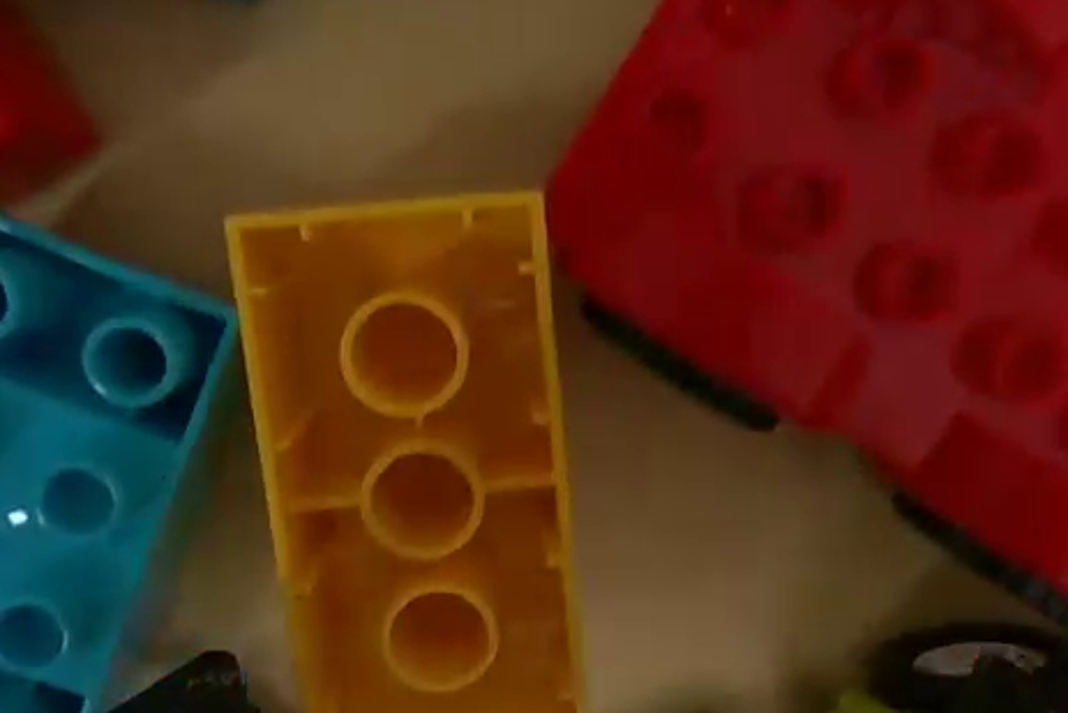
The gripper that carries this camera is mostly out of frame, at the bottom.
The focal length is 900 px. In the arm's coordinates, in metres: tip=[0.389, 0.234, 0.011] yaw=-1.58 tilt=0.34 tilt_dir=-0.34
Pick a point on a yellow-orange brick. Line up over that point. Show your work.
Yellow-orange brick: at (420, 488)
Spot straight below the gripper: (592, 672)
Gap right in the image ≈ -0.019 m
Gap up in the image ≈ 0.021 m
Image right, in the arm's axes = (cos(yaw), sin(yaw)) = (cos(-1.58), sin(-1.58)) = (-0.009, -1.000)
Image up, in the arm's axes = (-sin(yaw), cos(yaw)) = (1.000, -0.009)
Move = gap right · image right + gap up · image up = -0.019 · (-0.009, -1.000) + 0.021 · (1.000, -0.009) = (0.021, 0.019) m
Target = tip + move = (0.389, 0.234) + (0.021, 0.019) = (0.410, 0.253) m
Distance to move = √(0.021² + 0.019²) = 0.028 m
Already lined up (within 0.02 m)? 0.028 ≥ 0.02, so no
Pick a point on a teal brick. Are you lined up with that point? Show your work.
Teal brick: at (12, 488)
Spot straight below the gripper: (592, 672)
Gap right in the image ≈ -0.061 m
Gap up in the image ≈ 0.023 m
Image right, in the arm's axes = (cos(yaw), sin(yaw)) = (cos(-1.58), sin(-1.58)) = (-0.009, -1.000)
Image up, in the arm's axes = (-sin(yaw), cos(yaw)) = (1.000, -0.009)
Move = gap right · image right + gap up · image up = -0.061 · (-0.009, -1.000) + 0.023 · (1.000, -0.009) = (0.024, 0.061) m
Target = tip + move = (0.389, 0.234) + (0.024, 0.061) = (0.413, 0.295) m
Distance to move = √(0.024² + 0.061²) = 0.066 m
Lined up (within 0.02 m)? 0.066 ≥ 0.02, so no
